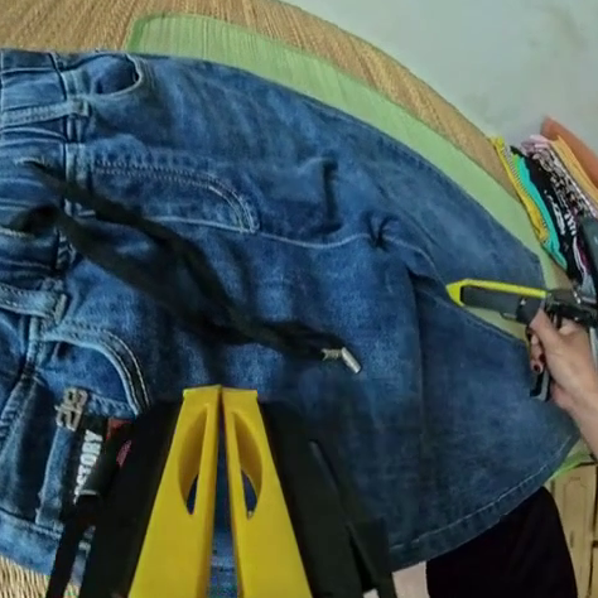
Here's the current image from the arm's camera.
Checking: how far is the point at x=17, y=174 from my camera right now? 18 centimetres
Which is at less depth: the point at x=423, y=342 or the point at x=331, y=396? the point at x=331, y=396
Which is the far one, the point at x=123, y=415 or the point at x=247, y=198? the point at x=247, y=198
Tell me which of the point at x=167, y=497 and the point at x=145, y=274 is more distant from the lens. the point at x=145, y=274
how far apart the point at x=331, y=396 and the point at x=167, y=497 20 centimetres
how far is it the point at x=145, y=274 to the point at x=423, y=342 28 centimetres
